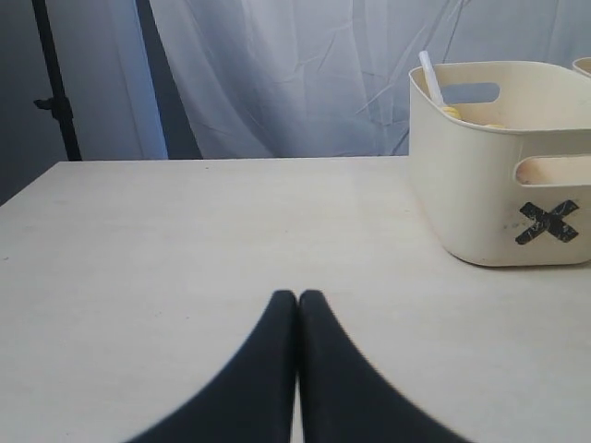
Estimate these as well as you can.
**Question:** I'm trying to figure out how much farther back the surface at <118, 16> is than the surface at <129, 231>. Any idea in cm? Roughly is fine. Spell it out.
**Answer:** forty-two centimetres

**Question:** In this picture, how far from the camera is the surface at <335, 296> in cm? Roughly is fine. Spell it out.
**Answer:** forty-one centimetres

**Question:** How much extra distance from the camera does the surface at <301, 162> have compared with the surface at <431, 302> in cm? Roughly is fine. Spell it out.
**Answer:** twenty-eight centimetres

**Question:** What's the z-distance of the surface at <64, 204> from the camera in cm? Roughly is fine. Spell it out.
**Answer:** sixty centimetres

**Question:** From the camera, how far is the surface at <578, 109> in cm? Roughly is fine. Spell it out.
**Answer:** fifty centimetres

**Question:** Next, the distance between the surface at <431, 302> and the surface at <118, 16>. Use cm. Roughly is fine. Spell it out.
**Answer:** eighty-seven centimetres

